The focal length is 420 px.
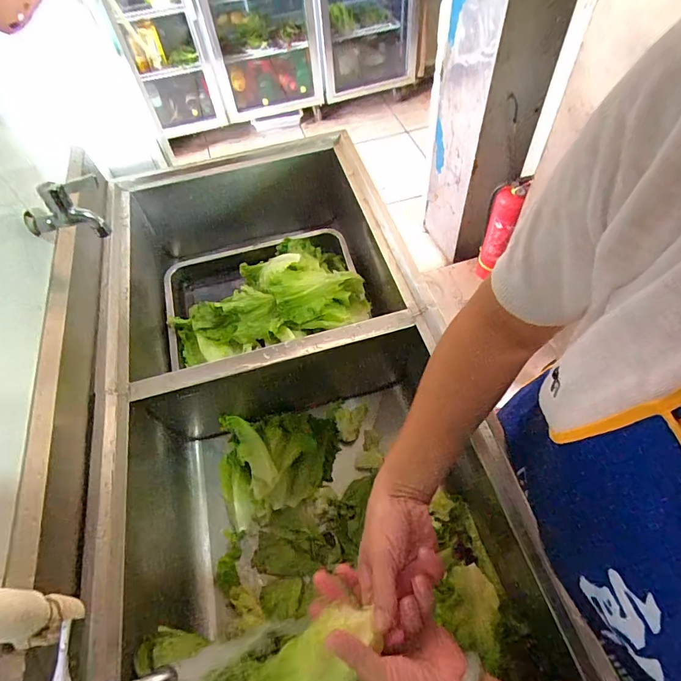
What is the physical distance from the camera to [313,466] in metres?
0.683

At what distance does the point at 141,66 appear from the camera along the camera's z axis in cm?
203.7

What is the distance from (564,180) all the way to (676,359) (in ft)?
0.455

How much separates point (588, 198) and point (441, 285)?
1.646 m

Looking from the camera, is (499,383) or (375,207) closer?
(499,383)

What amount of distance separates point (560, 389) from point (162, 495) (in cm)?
63.4

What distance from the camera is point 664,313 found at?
22.1 centimetres

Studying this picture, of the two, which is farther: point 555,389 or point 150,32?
point 150,32

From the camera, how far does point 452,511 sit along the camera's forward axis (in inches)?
23.90

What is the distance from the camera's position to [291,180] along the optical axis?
0.929m

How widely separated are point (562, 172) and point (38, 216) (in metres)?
0.640

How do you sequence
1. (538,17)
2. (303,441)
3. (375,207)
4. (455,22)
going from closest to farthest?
(303,441) → (375,207) → (538,17) → (455,22)

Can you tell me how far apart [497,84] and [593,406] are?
1433mm

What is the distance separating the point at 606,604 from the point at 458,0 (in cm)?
181.2

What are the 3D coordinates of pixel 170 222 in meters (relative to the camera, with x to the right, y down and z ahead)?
(-0.368, -0.257, 0.912)

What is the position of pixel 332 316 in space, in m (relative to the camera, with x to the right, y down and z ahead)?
(-0.014, -0.043, 0.766)

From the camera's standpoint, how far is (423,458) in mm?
437

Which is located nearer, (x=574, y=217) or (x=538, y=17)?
(x=574, y=217)

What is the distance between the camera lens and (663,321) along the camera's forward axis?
0.222 metres

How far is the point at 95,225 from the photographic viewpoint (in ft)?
1.917

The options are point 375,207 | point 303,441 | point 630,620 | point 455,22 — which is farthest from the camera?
point 455,22

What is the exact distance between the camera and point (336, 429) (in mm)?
707

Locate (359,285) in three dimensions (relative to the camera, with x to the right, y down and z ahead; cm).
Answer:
(3.8, -11.0, 83.2)
